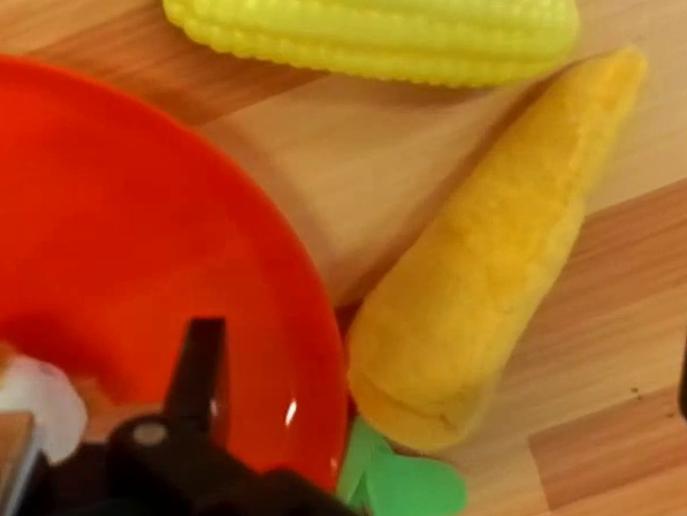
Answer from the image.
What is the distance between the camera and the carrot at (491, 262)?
20.0 cm

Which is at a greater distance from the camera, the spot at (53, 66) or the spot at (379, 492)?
the spot at (379, 492)

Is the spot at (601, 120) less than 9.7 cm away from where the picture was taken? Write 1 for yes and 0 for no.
0

